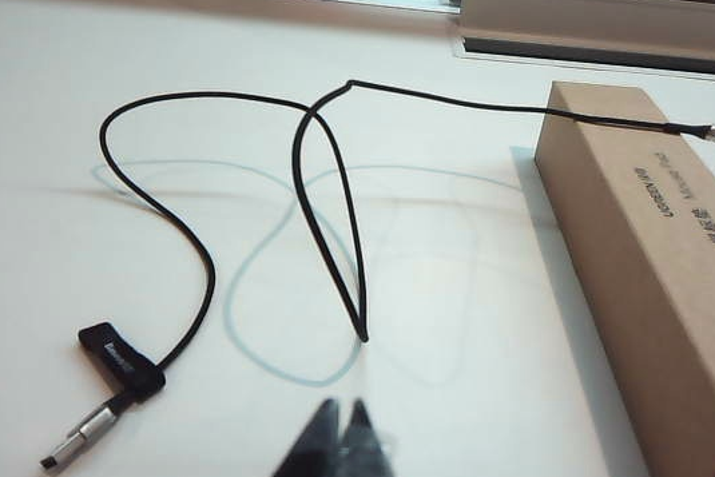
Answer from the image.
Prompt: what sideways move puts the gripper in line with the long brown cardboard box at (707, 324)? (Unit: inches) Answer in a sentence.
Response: The lateral move that lines the hand up with the long brown cardboard box is 5.0 inches to the right.

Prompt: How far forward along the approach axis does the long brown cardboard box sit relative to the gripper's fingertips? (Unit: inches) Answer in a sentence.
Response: Depth-wise, along the approach, the long brown cardboard box lies in front of the fingers by 4.6 inches.

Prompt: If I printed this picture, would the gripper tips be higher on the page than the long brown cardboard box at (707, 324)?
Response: No.

